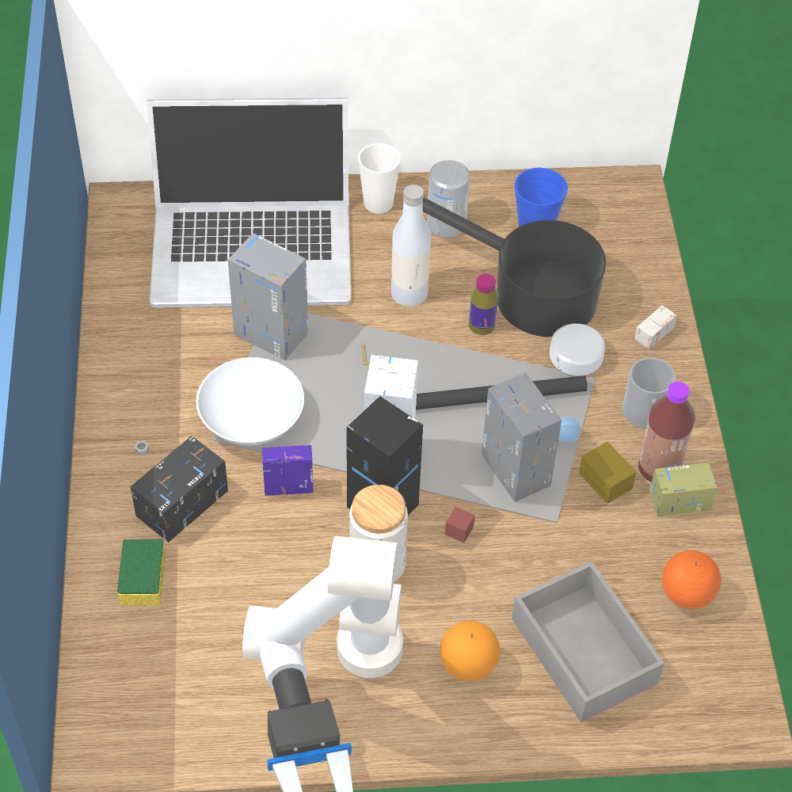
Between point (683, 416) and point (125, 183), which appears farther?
point (125, 183)

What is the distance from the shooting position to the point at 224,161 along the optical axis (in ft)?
9.154

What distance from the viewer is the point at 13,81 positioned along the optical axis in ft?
14.473

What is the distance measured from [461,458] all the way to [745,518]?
1263mm

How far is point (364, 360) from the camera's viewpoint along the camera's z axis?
2649 millimetres

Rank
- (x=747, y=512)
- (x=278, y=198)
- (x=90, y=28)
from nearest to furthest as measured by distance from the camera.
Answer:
1. (x=90, y=28)
2. (x=278, y=198)
3. (x=747, y=512)

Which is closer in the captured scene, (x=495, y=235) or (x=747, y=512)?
(x=495, y=235)

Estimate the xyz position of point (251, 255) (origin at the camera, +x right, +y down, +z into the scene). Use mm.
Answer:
(-218, -212, 2549)

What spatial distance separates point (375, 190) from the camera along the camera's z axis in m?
2.806

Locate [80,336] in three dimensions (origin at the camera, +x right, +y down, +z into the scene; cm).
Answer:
(-50.1, -9.5, 267.7)

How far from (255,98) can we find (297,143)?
0.340 feet

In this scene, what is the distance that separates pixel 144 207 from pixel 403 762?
1104 millimetres

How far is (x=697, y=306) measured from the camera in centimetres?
398.1

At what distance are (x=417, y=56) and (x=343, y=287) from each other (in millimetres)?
389

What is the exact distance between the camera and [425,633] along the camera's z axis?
2359 mm

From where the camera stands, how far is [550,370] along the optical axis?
8.699 feet

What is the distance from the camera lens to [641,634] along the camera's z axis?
229.9 centimetres
